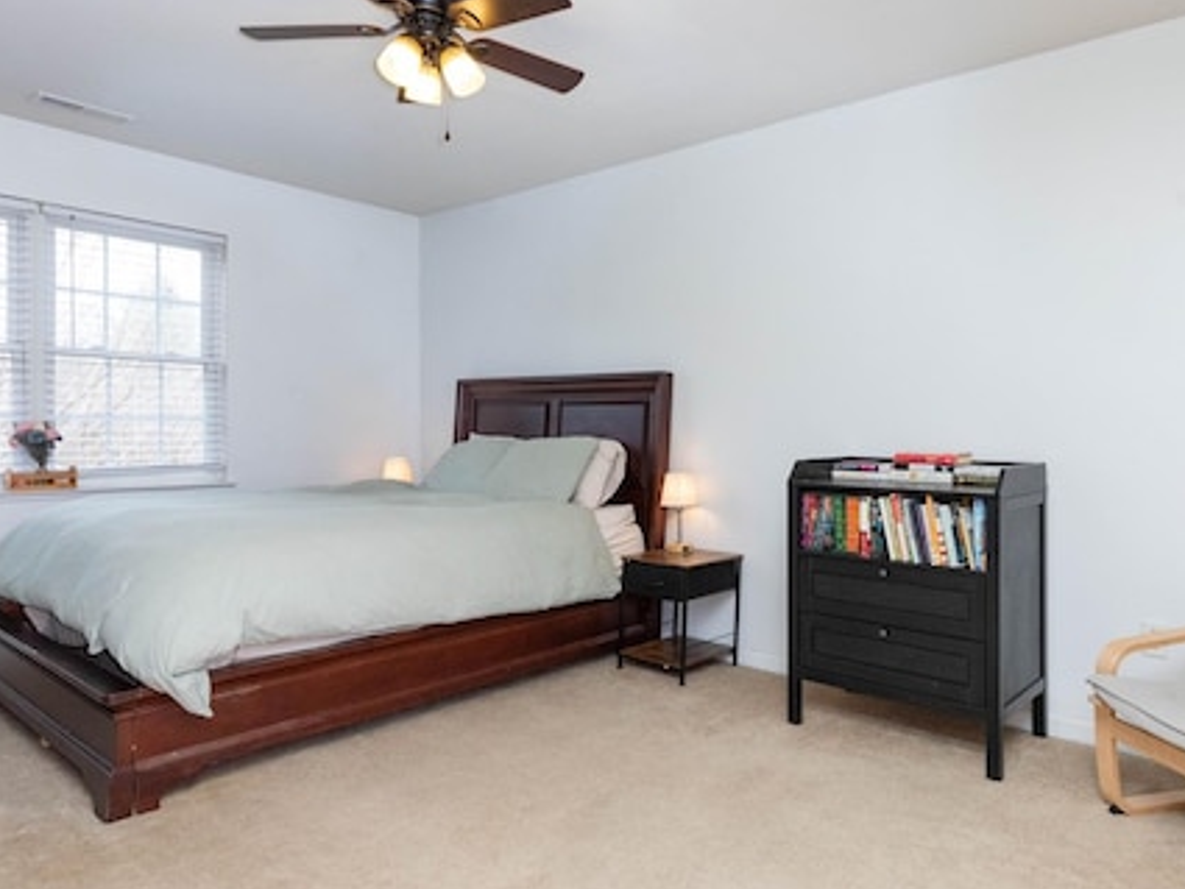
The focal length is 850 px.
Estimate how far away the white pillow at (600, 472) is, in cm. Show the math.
Opposite edges: (593, 436), (593, 509)
Real span ≈ 37.1 cm
Span in pixels = 509 - 436 = 73 px
Distance = focal length * real span / span in pixels = 850 * 37.1 / 73 = 432.0 cm
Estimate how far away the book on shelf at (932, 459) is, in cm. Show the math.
Opposite edges: (892, 459), (972, 460)
Real span ≈ 29.4 cm
Span in pixels = sqrt((972 - 892)^2 + (460 - 459)^2) = 80 px
Distance = focal length * real span / span in pixels = 850 * 29.4 / 80 = 312.4 cm
